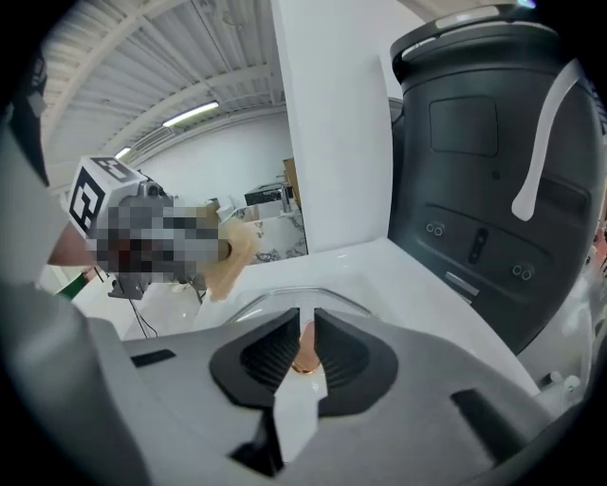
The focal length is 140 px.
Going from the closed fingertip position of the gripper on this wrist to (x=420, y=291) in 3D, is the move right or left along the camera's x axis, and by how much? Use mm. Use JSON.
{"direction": "right", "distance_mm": 227}

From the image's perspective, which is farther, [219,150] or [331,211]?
[219,150]

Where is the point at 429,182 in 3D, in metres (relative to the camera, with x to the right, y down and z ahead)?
(0.315, -0.142, 0.286)

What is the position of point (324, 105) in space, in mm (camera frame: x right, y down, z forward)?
(40, -289, 244)

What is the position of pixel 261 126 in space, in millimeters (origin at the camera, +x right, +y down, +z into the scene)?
(-1164, -2868, 3032)

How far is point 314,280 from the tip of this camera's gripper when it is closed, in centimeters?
22.2

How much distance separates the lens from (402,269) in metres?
0.280

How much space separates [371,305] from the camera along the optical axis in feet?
0.889

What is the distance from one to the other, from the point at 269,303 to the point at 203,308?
152mm

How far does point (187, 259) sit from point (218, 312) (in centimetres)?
19.8

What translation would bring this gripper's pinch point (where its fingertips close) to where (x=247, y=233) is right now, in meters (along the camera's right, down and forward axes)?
(-0.060, -0.059, 0.046)

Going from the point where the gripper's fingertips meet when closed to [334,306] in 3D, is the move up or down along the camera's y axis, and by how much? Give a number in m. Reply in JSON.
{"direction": "down", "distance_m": 0.096}

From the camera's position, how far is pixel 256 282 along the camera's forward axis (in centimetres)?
32.2

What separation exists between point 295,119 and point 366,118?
0.169m

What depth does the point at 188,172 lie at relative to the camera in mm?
3217

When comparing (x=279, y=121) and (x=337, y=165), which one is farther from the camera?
(x=279, y=121)

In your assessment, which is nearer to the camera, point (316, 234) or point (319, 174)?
point (319, 174)

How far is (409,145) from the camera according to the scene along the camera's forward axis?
0.304 m

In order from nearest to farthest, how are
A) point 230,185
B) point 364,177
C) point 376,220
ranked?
point 364,177
point 376,220
point 230,185

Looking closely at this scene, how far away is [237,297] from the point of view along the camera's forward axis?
0.289 metres

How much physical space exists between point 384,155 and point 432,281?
1.038 ft

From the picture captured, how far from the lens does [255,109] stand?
267.8cm

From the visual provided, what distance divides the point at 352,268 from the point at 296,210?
48.9cm

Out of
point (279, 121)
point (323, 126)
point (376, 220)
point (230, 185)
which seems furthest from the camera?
point (230, 185)

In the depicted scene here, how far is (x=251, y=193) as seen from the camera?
1.428m

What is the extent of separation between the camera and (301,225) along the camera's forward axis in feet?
2.283

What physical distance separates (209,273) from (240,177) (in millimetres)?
4143
